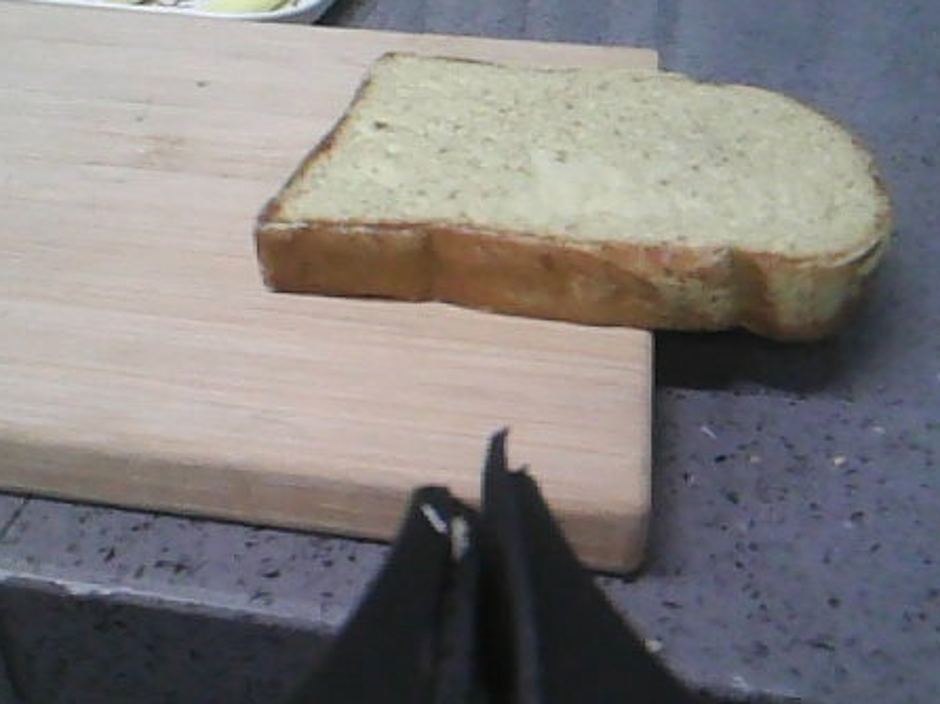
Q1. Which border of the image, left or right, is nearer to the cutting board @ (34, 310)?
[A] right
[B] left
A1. [B] left

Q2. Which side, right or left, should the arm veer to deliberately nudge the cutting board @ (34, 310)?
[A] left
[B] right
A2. [A] left

